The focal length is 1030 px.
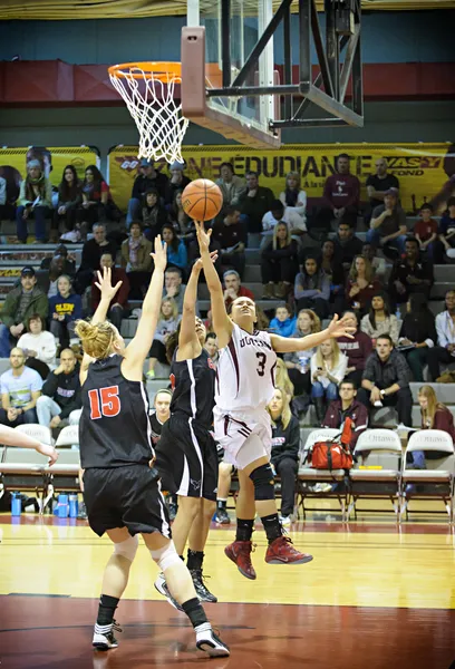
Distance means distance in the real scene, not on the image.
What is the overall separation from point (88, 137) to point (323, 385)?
9206 mm

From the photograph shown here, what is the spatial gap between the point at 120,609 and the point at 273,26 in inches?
157

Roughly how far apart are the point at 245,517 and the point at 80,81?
1382cm

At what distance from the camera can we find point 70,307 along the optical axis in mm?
15523

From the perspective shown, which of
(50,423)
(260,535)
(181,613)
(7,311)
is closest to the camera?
(181,613)

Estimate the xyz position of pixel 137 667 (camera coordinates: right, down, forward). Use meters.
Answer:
(-0.46, 1.70, 5.27)

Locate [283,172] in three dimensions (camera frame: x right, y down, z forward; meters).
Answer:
(0.98, -2.82, 17.98)

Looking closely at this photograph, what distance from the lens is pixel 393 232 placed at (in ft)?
54.9

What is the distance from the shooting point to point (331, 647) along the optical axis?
5.69m

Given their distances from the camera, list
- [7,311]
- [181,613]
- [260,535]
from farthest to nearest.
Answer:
[7,311] > [260,535] > [181,613]

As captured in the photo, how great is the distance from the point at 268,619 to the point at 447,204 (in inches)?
464

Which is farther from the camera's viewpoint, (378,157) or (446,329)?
(378,157)

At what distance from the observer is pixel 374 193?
17.3m

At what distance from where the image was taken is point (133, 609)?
6.81 m

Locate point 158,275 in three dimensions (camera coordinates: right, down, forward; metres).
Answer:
(-0.39, -0.33, 5.85)

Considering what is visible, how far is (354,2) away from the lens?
773 centimetres

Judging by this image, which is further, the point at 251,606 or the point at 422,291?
the point at 422,291

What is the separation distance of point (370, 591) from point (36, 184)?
12444 millimetres

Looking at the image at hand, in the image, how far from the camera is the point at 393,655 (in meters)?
5.51

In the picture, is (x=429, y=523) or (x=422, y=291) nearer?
(x=429, y=523)

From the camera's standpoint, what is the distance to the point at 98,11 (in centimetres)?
1748

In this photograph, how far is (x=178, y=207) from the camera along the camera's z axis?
680 inches

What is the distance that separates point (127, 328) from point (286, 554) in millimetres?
9905
